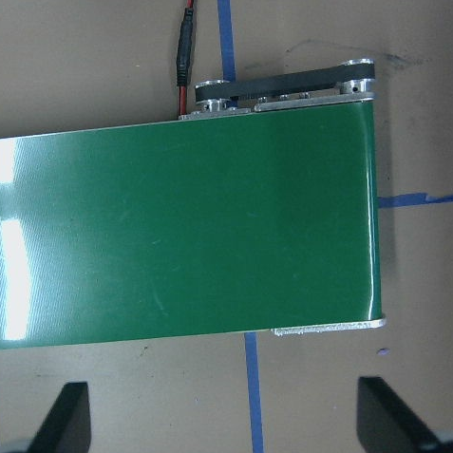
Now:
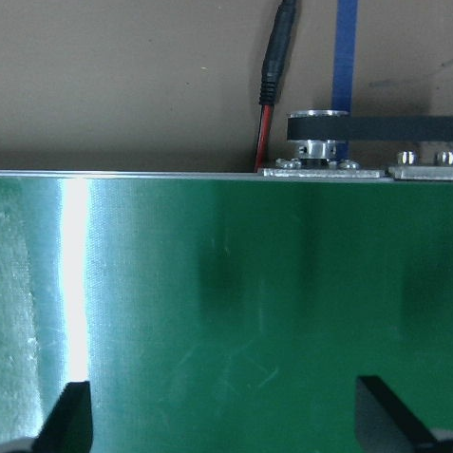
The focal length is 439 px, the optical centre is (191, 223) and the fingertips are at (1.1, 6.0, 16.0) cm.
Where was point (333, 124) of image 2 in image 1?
[222, 88]
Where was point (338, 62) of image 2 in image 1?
[224, 55]
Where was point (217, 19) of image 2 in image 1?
[143, 33]
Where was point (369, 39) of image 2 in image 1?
[241, 38]
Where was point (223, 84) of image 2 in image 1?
[152, 75]
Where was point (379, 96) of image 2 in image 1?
[252, 74]
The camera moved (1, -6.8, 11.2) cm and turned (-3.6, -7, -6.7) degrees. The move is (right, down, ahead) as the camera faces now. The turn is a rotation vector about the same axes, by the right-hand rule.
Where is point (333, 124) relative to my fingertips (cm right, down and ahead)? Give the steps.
In image 1: (222, 88)
Lens distortion: small
With the camera's turn undone = (222, 88) rotated by (3.6, 7, 6.7) degrees = (296, 62)
Disparity in y = 62 - 124 = -62 px
Pixels from centre = 62 - 223 = -161 px
Depth = (focal length * move down - pixels from centre * move ahead) / disparity = (439 * (-6.8) - (-161) * 11.2) / (-62) = (-2985.2 - (-1803.2)) / (-62) = -1182 / (-62) = 19.1 cm
Right of the camera = (x - centre x) * depth / focal length = (333 - 191) * 19.1 / 439 = 6.2 cm
Down from the camera = (y - centre y) * depth / focal length = (124 - 223) * 19.1 / 439 = -4.3 cm
From the fingertips = (right, down, depth) - fingertips = (6.2, -4.3, 19.1) - (1.1, 6.0, 16.0) = (5.1, -10.3, 3.1) cm
Between the fingers? no
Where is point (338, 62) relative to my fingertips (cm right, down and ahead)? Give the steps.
In image 1: (224, 55)
Lens distortion: small
With the camera's turn undone = (224, 55) rotated by (3.6, 7, 6.7) degrees = (302, 27)
Disparity in x = 302 - 338 = -36 px
Pixels from centre = 302 - 191 = 111 px
Depth = (focal length * move right - pixels from centre * move ahead) / disparity = (439 * 1 - 111 * 11.2) / (-36) = (439 - 1243.2) / (-36) = -804.2 / (-36) = 22.3 cm
Right of the camera = (x - centre x) * depth / focal length = (338 - 191) * 22.3 / 439 = 7.5 cm
Down from the camera = (y - centre y) * depth / focal length = (62 - 223) * 22.3 / 439 = -8.2 cm
From the fingertips = (right, down, depth) - fingertips = (7.5, -8.2, 22.3) - (1.1, 6.0, 16.0) = (6.4, -14.2, 6.3) cm
Between the fingers? no
